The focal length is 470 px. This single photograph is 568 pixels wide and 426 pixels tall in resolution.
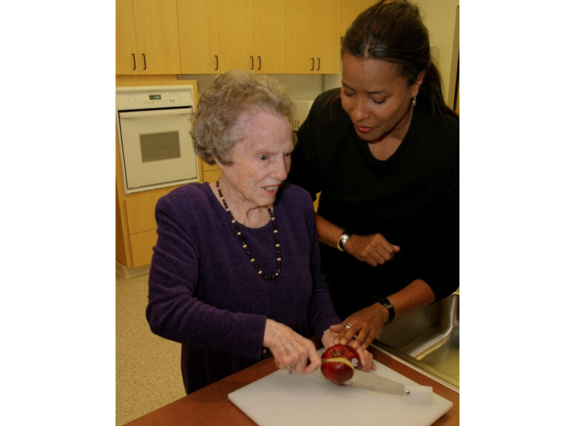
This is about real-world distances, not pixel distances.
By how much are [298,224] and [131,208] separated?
2646 mm

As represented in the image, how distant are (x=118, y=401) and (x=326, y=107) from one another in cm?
182

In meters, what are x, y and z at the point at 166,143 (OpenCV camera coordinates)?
(-0.93, -0.55, 3.66)

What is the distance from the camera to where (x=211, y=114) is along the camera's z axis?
3.56 feet

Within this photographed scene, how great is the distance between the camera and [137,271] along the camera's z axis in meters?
3.87

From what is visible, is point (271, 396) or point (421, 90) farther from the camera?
point (421, 90)

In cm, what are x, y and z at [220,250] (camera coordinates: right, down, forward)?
(-15, 9, 111)

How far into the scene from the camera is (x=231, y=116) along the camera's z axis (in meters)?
1.07

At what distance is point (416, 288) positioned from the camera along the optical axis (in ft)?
4.31

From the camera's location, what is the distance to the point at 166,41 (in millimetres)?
3542

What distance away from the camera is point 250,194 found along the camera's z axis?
112 cm

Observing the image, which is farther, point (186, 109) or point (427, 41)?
point (186, 109)

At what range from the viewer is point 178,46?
363 cm

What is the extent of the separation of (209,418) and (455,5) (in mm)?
4675

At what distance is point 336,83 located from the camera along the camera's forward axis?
5.10 meters

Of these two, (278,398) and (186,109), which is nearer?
(278,398)

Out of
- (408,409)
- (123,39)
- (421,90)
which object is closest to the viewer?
(408,409)

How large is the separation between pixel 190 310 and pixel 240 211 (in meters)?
0.29

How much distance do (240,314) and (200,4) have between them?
132 inches

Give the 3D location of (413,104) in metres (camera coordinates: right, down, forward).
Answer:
(0.38, -0.32, 1.38)

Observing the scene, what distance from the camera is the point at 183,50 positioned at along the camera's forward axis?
3.66 meters

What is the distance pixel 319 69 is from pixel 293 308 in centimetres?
403

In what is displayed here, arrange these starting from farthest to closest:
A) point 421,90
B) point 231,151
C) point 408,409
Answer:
point 421,90
point 231,151
point 408,409
